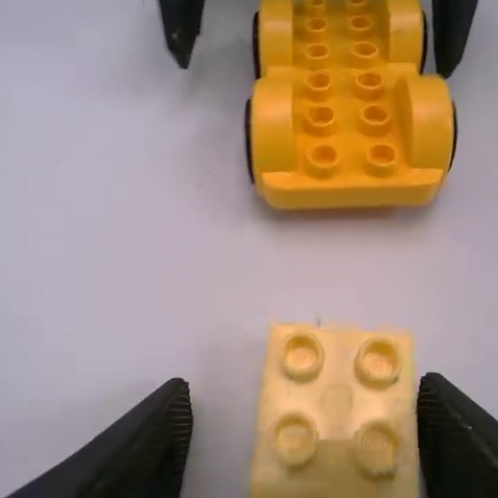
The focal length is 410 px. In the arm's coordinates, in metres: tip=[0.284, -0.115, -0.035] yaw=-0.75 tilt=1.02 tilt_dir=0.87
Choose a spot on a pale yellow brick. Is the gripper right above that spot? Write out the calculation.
Pale yellow brick: at (336, 398)
Going straight down, the gripper lands at: (305, 399)
Error right in the picture: about 0.008 m
Error up in the picture: about -0.002 m
Picture right, in the arm's axes = (cos(yaw), sin(yaw)) = (cos(-0.75), sin(-0.75)) = (0.732, -0.682)
Picture up, in the arm's axes = (-sin(yaw), cos(yaw)) = (0.682, 0.732)
Move = error right * picture right + error up * picture up = 0.008 * (0.732, -0.682) + (-0.002) * (0.682, 0.732) = (0.004, -0.007) m
Goal = tip + move = (0.284, -0.115) + (0.004, -0.007) = (0.288, -0.122) m
Length of the move = sqrt(0.004^2 + (-0.007)^2) = 0.008 m
Lined up (within 0.02 m)? 0.008 < 0.02, so yes
